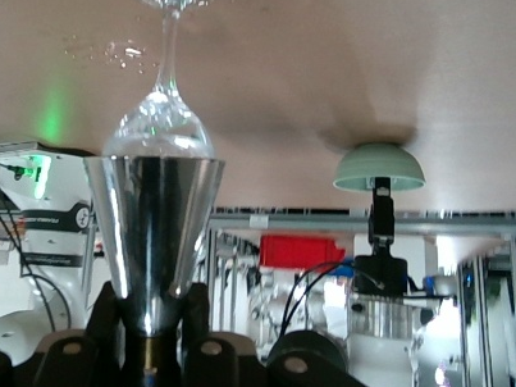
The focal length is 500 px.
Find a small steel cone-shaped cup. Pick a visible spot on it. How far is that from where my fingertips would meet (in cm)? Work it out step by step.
Where the fingertips would meet: pixel (153, 330), depth ≈ 16.4 cm
Small steel cone-shaped cup: pixel (153, 201), depth ≈ 12.7 cm
Ahead = object depth - fingertip depth = 12.7 - 16.4 = -3.7 cm
Right of the fingertips ≈ 0.2 cm
Down from the fingertips ≈ -4.7 cm
Distance = sqrt(ahead^2 + right^2 + down^2) = sqrt((-3.7)^2 + 0.2^2 + (-4.7)^2) = 6.0 cm
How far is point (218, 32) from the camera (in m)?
0.44
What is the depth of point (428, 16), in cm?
38.6
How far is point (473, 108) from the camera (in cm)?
57.3
